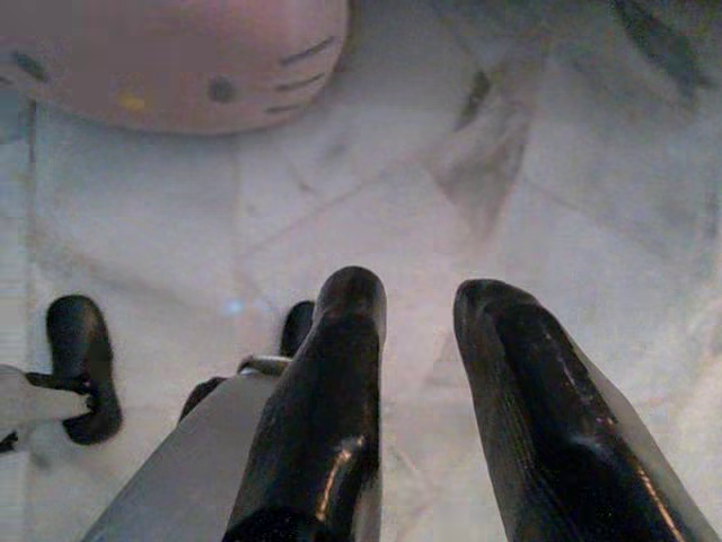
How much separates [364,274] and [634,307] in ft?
2.36

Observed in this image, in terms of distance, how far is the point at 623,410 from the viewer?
2.63 inches

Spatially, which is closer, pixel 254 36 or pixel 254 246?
pixel 254 36

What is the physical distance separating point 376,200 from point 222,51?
271 millimetres

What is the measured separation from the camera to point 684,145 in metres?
0.76

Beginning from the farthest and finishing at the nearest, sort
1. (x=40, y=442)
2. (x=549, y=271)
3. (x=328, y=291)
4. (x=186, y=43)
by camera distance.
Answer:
(x=549, y=271) > (x=40, y=442) > (x=186, y=43) > (x=328, y=291)

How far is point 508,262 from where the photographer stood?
2.162ft

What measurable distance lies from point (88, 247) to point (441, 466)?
0.55 meters

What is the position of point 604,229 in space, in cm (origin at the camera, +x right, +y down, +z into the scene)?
(36.9, -5.5, 69.2)

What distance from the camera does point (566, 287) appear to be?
0.67 m

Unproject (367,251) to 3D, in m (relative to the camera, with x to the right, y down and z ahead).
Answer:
(0.008, -0.020, 0.634)

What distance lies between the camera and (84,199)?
0.58 meters

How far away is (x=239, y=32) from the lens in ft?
1.44

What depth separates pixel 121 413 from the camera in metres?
0.58

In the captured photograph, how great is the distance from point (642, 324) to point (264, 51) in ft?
2.12

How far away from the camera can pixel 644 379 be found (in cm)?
68.2

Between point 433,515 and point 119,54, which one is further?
point 433,515

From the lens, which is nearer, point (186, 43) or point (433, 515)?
point (186, 43)

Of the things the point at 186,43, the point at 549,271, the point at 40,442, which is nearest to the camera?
the point at 186,43

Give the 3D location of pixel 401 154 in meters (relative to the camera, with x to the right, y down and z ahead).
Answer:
(0.056, -0.157, 0.644)

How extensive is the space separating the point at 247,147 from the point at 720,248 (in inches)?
29.55

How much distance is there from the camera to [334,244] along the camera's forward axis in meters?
0.63

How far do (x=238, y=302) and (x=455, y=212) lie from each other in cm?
32.5
